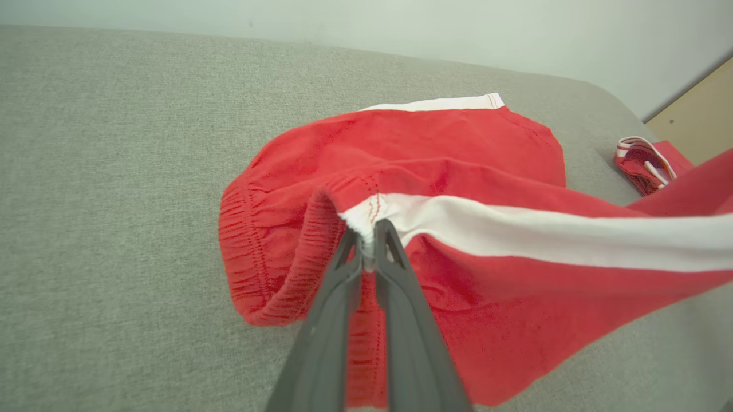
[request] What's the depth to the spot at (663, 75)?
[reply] approximately 82.4 cm
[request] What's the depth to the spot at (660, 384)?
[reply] approximately 19.7 cm
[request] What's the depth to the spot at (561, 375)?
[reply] approximately 17.2 cm
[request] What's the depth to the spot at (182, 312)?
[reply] approximately 13.1 cm
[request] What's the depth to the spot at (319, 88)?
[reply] approximately 24.5 cm
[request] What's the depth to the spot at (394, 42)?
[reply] approximately 50.0 cm
